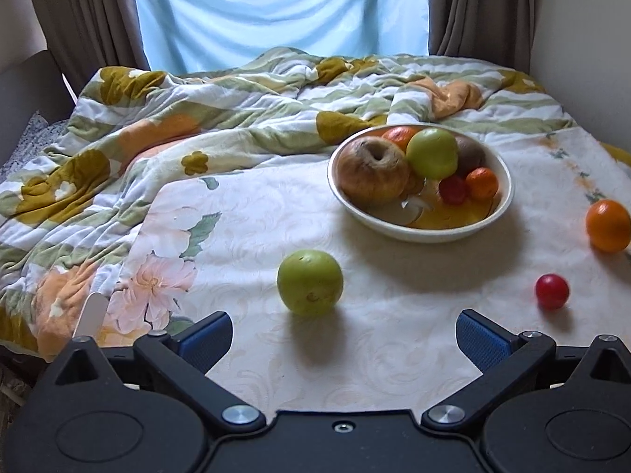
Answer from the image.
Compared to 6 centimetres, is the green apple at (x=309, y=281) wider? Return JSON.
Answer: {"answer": false}
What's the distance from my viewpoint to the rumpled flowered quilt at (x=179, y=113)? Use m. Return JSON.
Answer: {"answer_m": 0.809}
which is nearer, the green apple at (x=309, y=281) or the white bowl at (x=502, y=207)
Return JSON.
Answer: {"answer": "green apple"}
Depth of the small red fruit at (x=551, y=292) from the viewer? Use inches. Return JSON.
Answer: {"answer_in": 9.7}
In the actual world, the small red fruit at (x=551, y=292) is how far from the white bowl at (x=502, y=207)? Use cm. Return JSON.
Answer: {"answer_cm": 9.0}
